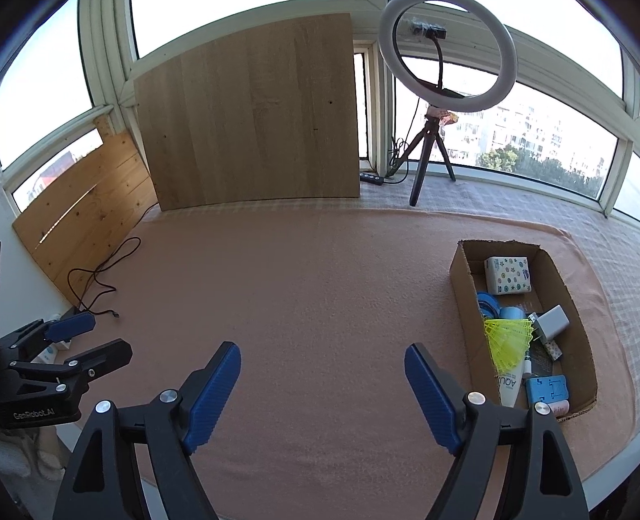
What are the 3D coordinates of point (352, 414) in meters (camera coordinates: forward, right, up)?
(0.232, 0.035, -0.164)

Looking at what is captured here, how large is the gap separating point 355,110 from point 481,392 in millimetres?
498

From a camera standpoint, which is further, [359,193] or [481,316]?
[359,193]

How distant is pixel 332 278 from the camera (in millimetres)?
375

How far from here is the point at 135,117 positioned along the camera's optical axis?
0.52 metres

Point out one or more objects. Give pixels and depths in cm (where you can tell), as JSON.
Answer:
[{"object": "grey charger plug", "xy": [554, 321]}, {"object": "upright wooden board", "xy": [255, 117], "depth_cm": 45.9}, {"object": "ring light", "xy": [449, 52]}, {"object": "white patterned tissue pack", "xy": [507, 274], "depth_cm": 28.6}, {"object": "white tube", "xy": [510, 390], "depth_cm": 18.5}, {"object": "blue block", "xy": [548, 388]}]

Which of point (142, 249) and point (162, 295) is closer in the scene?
point (162, 295)

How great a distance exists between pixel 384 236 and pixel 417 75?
1.121 ft

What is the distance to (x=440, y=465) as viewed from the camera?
6.78 inches

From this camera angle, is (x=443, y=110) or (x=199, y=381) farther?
(x=443, y=110)

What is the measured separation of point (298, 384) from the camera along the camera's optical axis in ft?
0.86

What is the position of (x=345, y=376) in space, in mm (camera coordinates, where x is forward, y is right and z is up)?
(265, 29, -133)

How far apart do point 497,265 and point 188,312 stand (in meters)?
0.47

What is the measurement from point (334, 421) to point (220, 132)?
577 mm

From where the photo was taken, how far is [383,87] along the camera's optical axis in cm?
43.8

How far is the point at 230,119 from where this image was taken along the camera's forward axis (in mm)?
465

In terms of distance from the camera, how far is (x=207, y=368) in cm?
8.5

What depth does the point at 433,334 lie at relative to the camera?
0.29m
